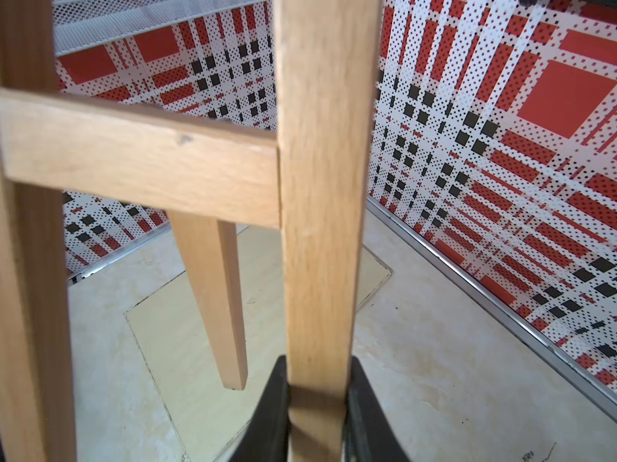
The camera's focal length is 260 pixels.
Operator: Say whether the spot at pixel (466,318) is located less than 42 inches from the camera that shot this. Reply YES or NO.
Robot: YES
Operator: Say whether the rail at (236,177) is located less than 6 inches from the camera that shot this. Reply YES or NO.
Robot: YES
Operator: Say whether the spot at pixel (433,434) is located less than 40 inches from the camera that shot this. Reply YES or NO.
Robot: YES
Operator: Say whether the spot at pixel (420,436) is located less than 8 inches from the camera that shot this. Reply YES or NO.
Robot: NO
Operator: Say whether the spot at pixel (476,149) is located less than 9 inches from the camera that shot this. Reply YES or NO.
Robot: NO
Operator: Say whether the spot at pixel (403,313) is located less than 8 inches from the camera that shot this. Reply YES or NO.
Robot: NO
